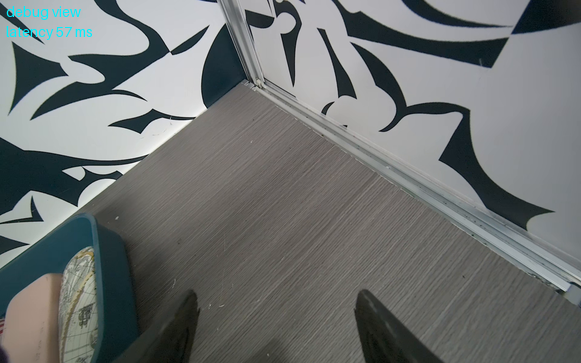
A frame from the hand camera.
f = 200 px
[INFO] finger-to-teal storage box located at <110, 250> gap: 34.0 centimetres.
